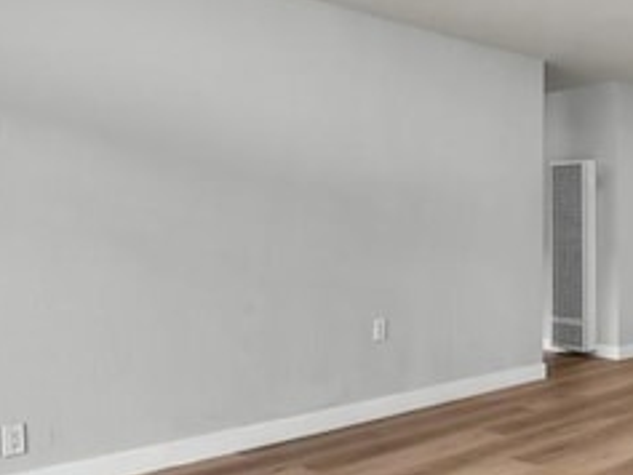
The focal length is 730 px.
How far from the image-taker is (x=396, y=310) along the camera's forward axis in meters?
4.64

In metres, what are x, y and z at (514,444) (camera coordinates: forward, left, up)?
(3.86, -1.10, -1.14)

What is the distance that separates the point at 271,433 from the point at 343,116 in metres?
1.86

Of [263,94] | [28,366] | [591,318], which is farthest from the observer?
[591,318]

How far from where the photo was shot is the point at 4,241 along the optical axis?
3.41m

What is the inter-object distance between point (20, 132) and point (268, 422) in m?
1.90

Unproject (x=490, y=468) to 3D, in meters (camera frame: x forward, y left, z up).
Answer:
(3.51, -0.88, -1.15)

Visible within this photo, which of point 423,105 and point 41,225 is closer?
point 41,225

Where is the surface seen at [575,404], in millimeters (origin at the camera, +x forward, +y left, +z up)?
(4653, -1753, -1125)

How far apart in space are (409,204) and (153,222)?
1672mm

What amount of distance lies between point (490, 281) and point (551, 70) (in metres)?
2.00

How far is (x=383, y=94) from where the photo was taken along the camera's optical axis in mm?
4577

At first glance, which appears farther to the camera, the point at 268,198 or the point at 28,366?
the point at 268,198

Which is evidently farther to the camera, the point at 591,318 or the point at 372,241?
the point at 591,318

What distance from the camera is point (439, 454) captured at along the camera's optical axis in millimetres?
3776

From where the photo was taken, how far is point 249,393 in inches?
159

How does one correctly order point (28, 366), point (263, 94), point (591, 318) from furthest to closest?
point (591, 318) > point (263, 94) > point (28, 366)

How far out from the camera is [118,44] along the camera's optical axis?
12.1 feet

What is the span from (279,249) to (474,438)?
1.52 meters

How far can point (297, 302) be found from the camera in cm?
422

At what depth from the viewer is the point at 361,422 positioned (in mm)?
4461

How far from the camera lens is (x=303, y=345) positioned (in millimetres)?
4246

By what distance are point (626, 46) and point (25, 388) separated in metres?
4.21
